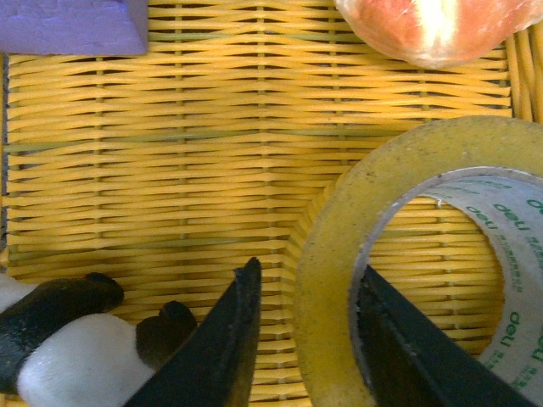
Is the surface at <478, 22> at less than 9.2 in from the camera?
yes

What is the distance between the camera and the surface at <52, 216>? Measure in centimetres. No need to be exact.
I'd estimate 13 cm.

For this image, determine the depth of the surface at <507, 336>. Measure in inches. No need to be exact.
5 in from the camera.

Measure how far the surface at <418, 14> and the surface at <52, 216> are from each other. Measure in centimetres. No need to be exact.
About 15 cm apart.

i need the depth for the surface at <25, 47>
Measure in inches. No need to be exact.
The surface at <25, 47> sits about 5 in away.

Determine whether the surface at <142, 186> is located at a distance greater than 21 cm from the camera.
no

